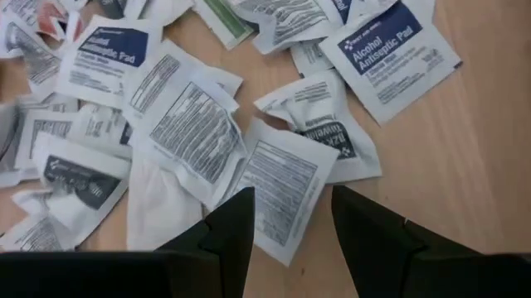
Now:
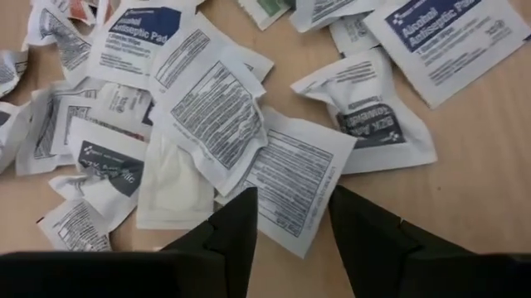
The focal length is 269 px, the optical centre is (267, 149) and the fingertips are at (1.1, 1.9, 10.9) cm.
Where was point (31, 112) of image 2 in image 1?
out of view
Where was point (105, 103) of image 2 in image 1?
[81, 129]
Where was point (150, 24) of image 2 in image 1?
[118, 44]
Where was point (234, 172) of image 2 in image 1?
[218, 186]
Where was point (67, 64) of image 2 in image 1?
[34, 78]
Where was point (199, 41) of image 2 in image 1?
[169, 65]
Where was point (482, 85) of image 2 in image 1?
[421, 105]
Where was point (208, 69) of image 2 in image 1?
[182, 91]
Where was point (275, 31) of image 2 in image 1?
[241, 52]
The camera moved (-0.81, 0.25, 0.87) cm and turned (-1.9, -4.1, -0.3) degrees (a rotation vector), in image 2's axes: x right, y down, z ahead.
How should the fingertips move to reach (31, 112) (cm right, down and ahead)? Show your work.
Match in image 1: out of view, so can't triangulate
Depth ≈ 15.5 cm
Right of the camera ≈ -13.8 cm
Down from the camera ≈ -2.2 cm
Offset = (right, down, depth) - fingertips = (-13.8, -2.2, 15.5) - (1.1, 1.9, 10.9) = (-14.9, -4.1, 4.6) cm
Between the fingers? no
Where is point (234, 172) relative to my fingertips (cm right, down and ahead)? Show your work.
Match in image 1: (218, 186)
Lens distortion: small
Without the rotation = (218, 186) rotated by (1.9, 4.1, 0.3) degrees = (238, 176)
Disparity in x = 238 - 234 = 4 px, too small to triangulate
Depth ≈ 12.9 cm
Right of the camera = (x - centre x) * depth / focal length = (234 - 267) * 12.9 / 269 = -1.6 cm
Down from the camera = (y - centre y) * depth / focal length = (172 - 149) * 12.9 / 269 = 1.1 cm
Offset = (right, down, depth) - fingertips = (-1.6, 1.1, 12.9) - (1.1, 1.9, 10.9) = (-2.7, -0.8, 2.0) cm
Between the fingers? no
